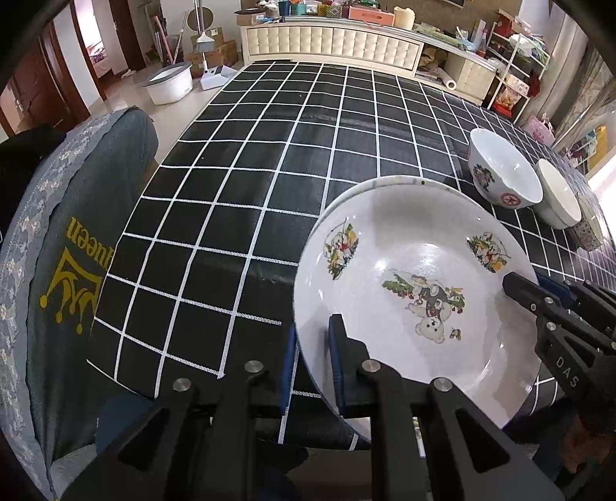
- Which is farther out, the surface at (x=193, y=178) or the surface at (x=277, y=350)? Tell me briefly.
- The more distant is the surface at (x=193, y=178).
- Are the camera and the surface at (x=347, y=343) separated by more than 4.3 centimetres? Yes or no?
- Yes
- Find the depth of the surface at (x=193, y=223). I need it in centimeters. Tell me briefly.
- That's 20 centimetres.
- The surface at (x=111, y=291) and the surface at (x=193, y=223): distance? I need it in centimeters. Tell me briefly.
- Straight line: 11 centimetres.
